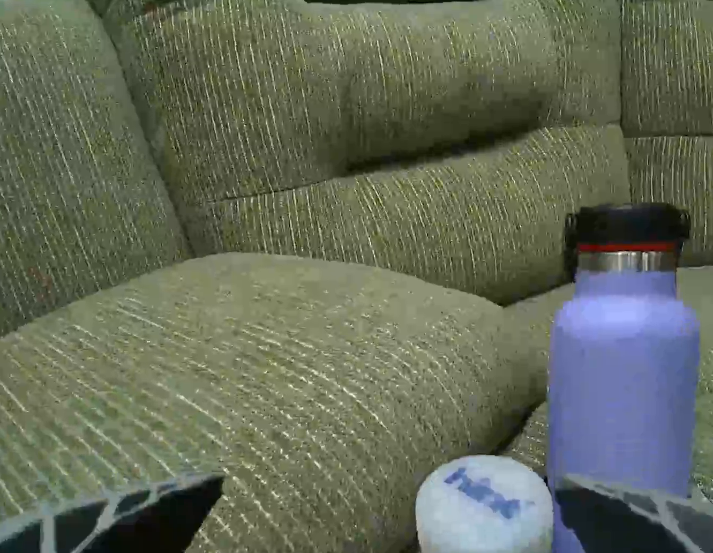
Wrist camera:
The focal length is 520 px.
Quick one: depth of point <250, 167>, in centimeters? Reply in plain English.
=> From where the picture was taken, point <250, 167> is about 55.9 centimeters away.
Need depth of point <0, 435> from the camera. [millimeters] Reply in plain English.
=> Point <0, 435> is at a depth of 247 millimeters.
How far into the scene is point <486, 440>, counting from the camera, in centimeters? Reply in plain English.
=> Point <486, 440> has a depth from the camera of 28.8 centimeters.
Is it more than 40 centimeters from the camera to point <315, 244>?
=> yes
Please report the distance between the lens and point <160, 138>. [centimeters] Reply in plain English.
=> Point <160, 138> appears at a camera distance of 58.4 centimeters.
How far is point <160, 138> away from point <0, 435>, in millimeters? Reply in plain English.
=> A string stretched from point <160, 138> to point <0, 435> would measure 410 millimeters.
